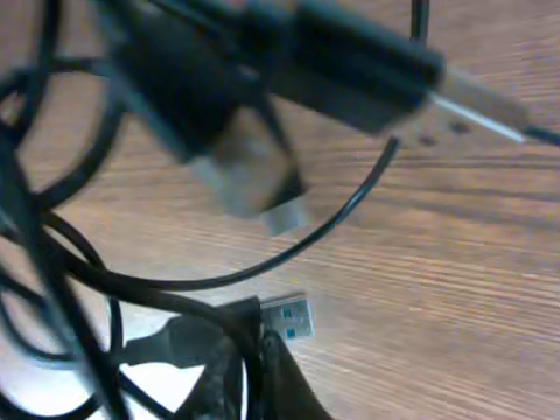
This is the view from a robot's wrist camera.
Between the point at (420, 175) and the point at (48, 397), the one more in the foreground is the point at (420, 175).
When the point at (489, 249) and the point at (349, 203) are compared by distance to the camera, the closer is the point at (489, 249).
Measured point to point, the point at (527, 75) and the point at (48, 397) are 36.3 cm apart.
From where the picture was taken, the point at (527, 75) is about 15.3 cm away.
